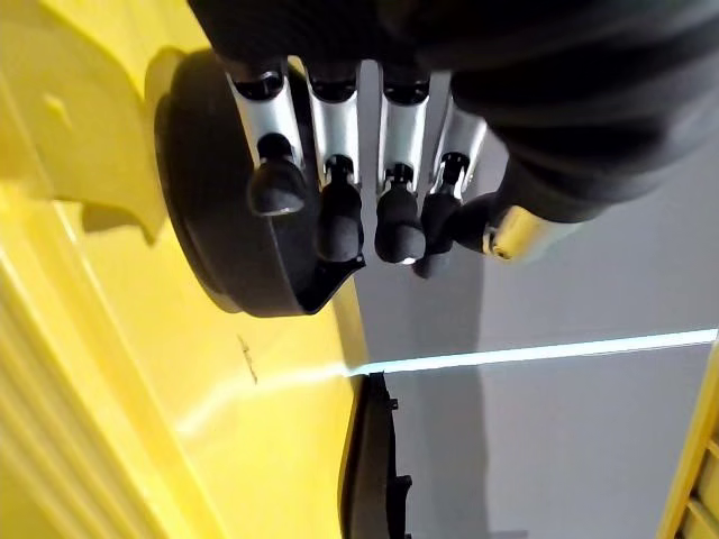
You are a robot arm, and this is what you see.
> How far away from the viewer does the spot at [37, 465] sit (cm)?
About 9.1 cm from the camera.
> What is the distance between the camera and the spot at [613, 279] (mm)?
That's 739 mm.
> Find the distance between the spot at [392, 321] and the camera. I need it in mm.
The depth is 805 mm.
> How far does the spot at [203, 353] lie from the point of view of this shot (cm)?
It's 16.1 cm away.
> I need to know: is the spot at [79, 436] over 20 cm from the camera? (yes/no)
no
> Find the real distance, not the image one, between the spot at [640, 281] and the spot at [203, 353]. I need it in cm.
They're about 86.8 cm apart.
